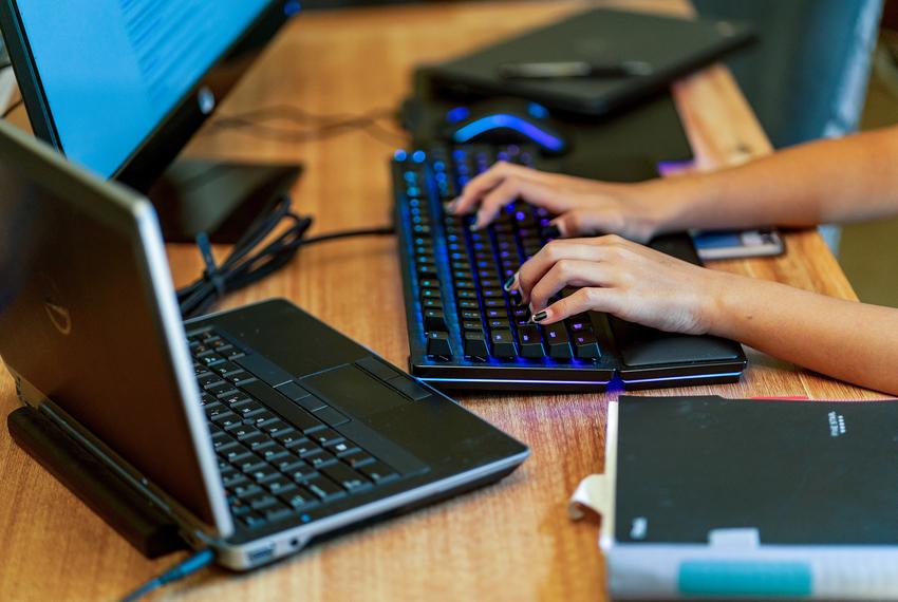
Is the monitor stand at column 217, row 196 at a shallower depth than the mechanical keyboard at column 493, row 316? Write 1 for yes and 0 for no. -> 0
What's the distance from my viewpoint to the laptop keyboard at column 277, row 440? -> Around 107.3cm
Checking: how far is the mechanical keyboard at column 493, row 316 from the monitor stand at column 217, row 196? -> Around 38.6cm
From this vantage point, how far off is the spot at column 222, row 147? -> Around 162.1cm
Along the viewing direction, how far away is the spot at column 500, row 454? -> Around 106.6cm
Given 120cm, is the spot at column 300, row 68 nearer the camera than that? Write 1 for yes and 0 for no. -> 0
